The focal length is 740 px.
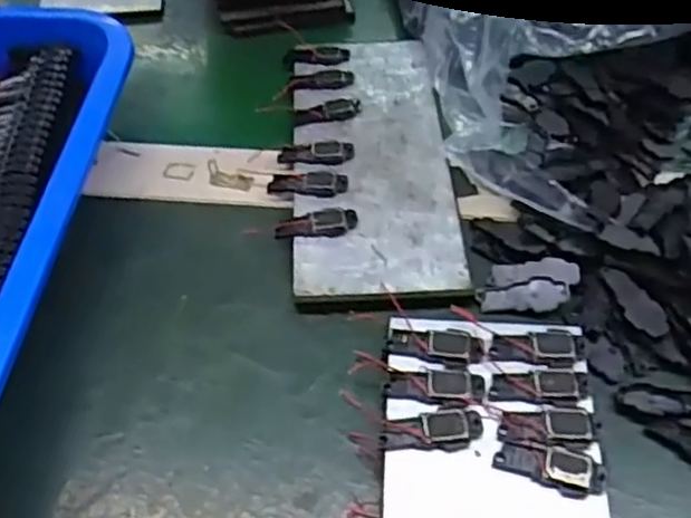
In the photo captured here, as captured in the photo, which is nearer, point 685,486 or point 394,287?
point 685,486

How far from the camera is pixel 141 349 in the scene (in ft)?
1.049

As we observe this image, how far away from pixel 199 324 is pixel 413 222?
0.112 m

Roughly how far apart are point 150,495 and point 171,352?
0.064m

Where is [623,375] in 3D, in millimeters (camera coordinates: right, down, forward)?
(117, 49, 312)

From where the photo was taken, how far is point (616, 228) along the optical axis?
351 millimetres

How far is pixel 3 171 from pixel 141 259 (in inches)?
2.94

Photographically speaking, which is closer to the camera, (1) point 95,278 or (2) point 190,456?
(2) point 190,456

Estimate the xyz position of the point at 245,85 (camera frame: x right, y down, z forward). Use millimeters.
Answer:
(-62, -107, 458)

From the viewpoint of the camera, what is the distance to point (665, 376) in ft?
1.014

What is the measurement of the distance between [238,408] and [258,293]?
0.057 metres

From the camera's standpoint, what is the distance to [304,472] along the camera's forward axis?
0.941 ft

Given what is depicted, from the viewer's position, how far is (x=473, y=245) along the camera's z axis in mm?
360

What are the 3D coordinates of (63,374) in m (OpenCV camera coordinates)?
(-0.119, 0.049, 0.312)

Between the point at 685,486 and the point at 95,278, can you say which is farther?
the point at 95,278

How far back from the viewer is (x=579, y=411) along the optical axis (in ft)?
0.918

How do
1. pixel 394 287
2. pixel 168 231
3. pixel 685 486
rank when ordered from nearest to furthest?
pixel 685 486, pixel 394 287, pixel 168 231

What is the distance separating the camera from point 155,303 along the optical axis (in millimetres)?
336

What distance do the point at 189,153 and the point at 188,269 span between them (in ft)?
0.269

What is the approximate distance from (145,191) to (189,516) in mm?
175

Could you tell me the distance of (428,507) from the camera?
263mm

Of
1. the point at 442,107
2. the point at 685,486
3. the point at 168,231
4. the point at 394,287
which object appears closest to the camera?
the point at 685,486

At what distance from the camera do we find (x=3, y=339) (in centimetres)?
27.3
